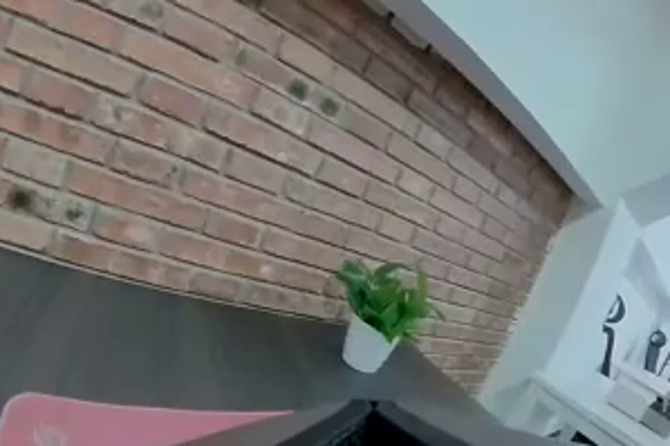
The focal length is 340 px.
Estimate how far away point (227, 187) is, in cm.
58.6
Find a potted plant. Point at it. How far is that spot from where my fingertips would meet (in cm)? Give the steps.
Where the fingertips would meet: at (391, 396), depth ≈ 11.0 cm
Potted plant: at (388, 308), depth ≈ 62.8 cm
Forward = object depth − fingertip depth = 62.8 − 11.0 = 51.8 cm
Right of the fingertips ≈ 3.0 cm
Down from the fingertips ≈ 7.2 cm
Distance = √(forward² + right² + down²) = √(51.8² + 3.0² + 7.2²) = 52.4 cm
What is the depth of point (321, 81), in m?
0.616
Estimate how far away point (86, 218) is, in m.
0.470
